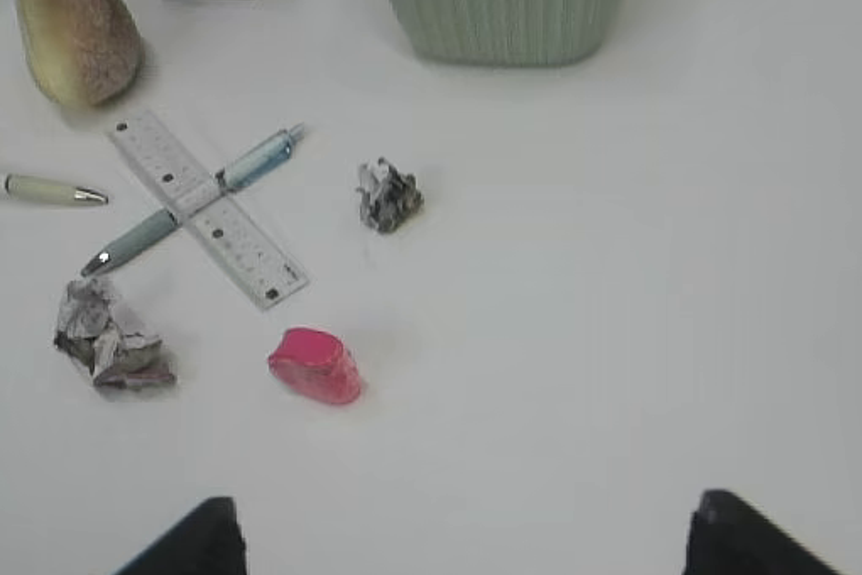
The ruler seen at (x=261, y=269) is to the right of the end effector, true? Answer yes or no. No.
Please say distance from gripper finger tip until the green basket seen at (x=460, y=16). 16.3 inches.
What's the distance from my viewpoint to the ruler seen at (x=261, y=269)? 17.0 inches.
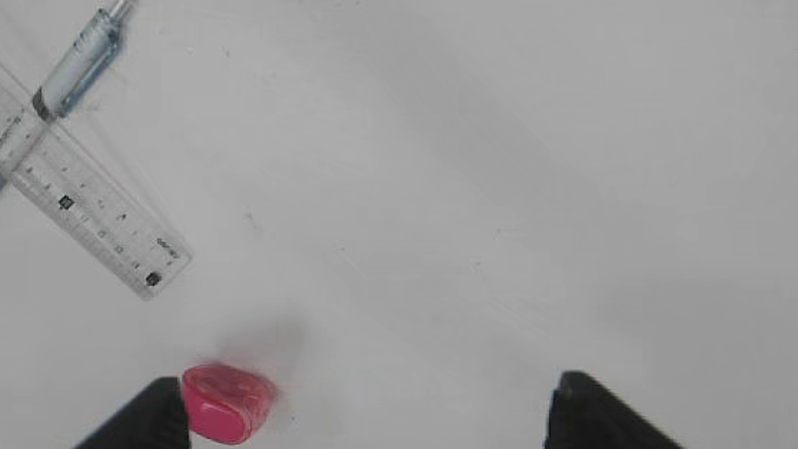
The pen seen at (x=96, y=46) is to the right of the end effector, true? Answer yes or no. No.
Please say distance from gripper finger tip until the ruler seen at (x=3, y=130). 10.0 inches.
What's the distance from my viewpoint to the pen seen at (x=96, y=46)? 11.8 inches.
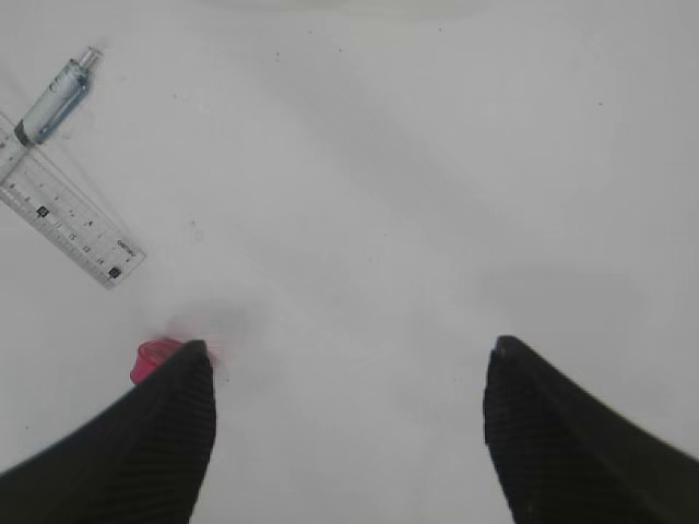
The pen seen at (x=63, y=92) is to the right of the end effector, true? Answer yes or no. No.
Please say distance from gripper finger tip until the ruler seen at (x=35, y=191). 10.1 inches.
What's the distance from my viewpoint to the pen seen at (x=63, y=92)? 11.4 inches.
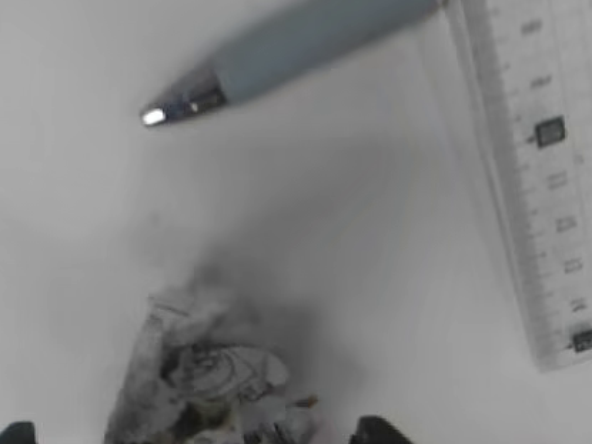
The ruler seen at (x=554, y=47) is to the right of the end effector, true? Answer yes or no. Yes.
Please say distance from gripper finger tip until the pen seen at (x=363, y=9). 3.1 inches.
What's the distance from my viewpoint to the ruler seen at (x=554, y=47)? 4.9 inches.
